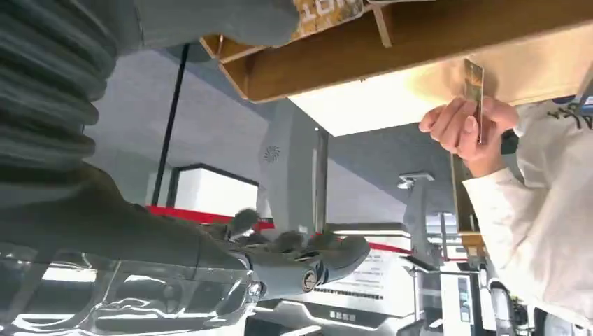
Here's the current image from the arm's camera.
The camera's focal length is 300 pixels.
Depth estimate for the spot at <315, 44>, please. In centimetres, please. Format: JSON
Answer:
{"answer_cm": 19.4}
Depth estimate for the spot at <530, 114>, please. In centimetres, please. Format: JSON
Answer:
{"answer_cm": 69.1}
Tell which is farther away: the spot at <497, 92> or the box at <419, 42>. Format: JSON
Answer:
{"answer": "spot at <497, 92>"}
Can you tell how far the spot at <247, 66> is from the camera? In centimetres, please. Format: JSON
Answer:
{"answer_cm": 21.5}
Is the spot at <502, 262> nearer to the camera than the spot at <347, 61>, or the other way round? Format: JSON
Answer:
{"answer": "spot at <347, 61>"}
Report the depth value at the spot at <499, 321>. In centimetres, please. Format: JSON
Answer:
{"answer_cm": 155.6}
How far is the box at <419, 42> to the spot at <247, 66>? In centimetres, please. Format: JSON
Answer:
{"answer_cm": 11.4}
